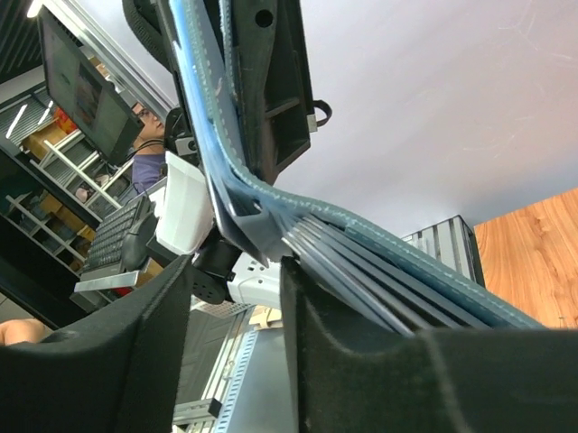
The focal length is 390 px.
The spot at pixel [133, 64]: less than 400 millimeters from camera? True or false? False.
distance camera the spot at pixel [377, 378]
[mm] Approx. 46 millimeters.
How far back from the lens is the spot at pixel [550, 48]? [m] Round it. Approx. 0.53 meters.
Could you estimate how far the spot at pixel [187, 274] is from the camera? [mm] Approx. 126 millimeters.
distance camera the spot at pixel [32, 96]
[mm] Approx. 4039 millimeters.
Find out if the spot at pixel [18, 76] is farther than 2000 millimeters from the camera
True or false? True.
